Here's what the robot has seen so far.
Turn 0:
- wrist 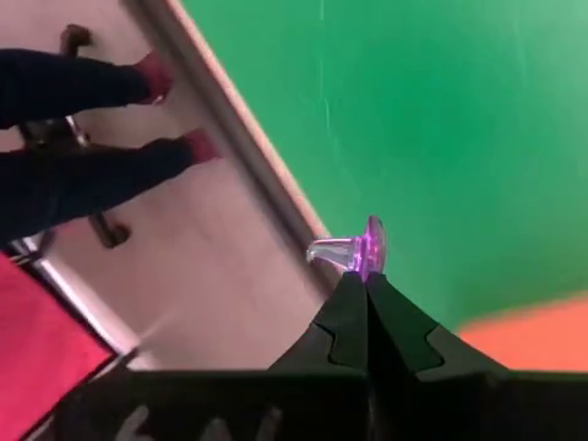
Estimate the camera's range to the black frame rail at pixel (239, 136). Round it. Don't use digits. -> eighteen centimetres
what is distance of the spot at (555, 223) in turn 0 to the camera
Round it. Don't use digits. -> fifteen centimetres
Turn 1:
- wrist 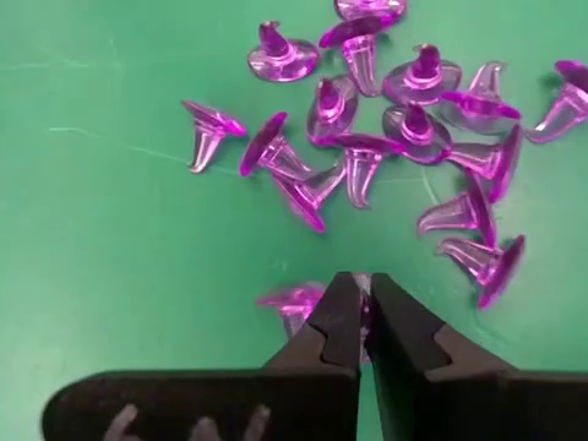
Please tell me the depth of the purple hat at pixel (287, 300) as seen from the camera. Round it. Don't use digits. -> thirteen centimetres
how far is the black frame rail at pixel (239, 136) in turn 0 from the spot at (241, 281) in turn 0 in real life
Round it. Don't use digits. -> one hundred seven centimetres
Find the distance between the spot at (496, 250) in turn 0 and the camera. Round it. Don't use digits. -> sixteen centimetres
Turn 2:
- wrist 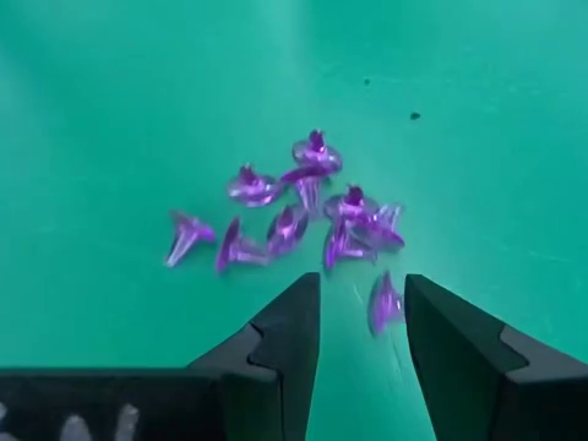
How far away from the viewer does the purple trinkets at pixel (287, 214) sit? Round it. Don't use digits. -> eighteen centimetres
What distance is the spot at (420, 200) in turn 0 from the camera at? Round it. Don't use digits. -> sixteen centimetres
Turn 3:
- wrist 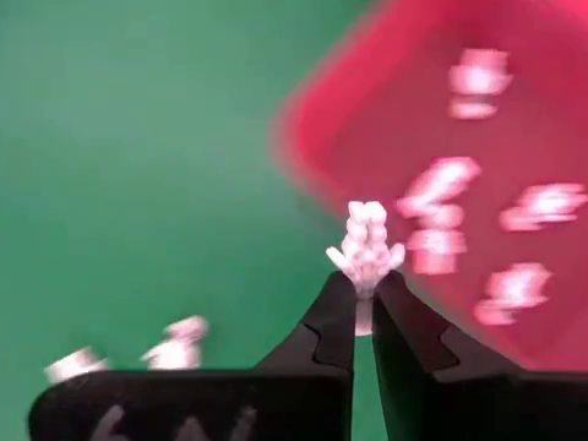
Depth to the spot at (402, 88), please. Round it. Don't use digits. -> twenty-one centimetres
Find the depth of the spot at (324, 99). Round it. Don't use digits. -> seventeen centimetres
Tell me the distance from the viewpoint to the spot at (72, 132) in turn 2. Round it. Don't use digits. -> twenty centimetres
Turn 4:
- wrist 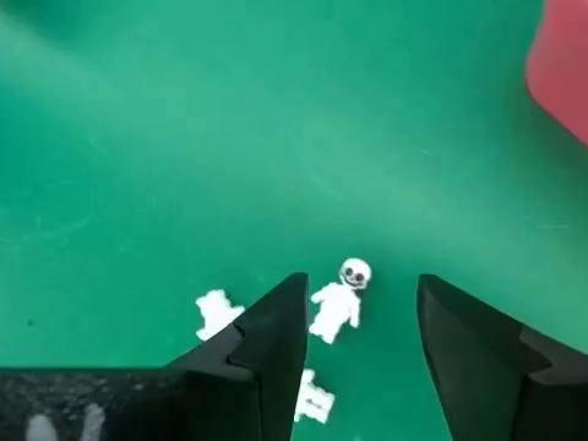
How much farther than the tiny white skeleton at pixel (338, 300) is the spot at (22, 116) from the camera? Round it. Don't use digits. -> seven centimetres
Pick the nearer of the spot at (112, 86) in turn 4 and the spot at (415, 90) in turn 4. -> the spot at (415, 90) in turn 4
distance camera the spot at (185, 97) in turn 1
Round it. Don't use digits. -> fifteen centimetres
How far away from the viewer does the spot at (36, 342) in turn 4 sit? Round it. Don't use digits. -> twenty centimetres
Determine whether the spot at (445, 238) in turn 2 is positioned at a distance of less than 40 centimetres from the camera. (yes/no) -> yes
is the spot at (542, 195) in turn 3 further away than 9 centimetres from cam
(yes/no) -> yes
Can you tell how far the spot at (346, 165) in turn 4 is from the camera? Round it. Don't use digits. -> eighteen centimetres
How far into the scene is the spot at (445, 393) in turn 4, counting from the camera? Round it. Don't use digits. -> eight centimetres
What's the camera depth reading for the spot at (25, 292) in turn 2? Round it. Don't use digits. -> seventeen centimetres
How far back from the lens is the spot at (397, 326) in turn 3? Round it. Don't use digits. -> seven centimetres
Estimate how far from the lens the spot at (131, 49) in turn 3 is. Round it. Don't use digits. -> twenty-four centimetres
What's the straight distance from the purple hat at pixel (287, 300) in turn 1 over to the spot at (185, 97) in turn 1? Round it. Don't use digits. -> eight centimetres
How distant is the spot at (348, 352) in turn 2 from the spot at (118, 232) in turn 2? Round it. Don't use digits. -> eleven centimetres
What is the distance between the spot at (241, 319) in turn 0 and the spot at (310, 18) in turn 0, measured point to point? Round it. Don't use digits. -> one hundred twenty-one centimetres
